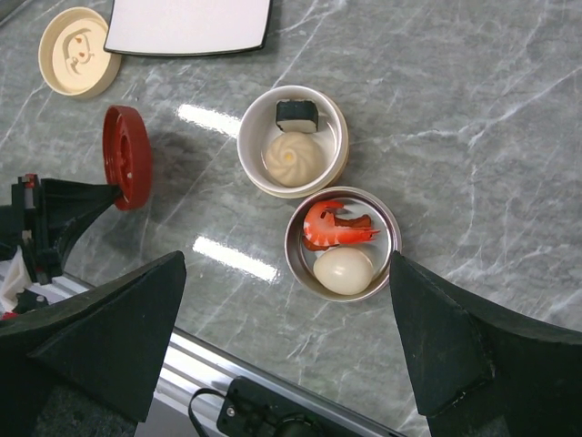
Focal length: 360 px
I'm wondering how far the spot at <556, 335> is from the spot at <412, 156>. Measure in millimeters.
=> approximately 340 mm
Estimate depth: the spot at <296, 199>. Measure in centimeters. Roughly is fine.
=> approximately 41 cm
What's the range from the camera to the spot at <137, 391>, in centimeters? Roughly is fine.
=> approximately 11 cm
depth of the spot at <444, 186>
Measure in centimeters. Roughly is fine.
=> approximately 38 cm
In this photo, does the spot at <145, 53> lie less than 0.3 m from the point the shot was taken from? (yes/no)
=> no
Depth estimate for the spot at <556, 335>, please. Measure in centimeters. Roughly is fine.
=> approximately 7 cm
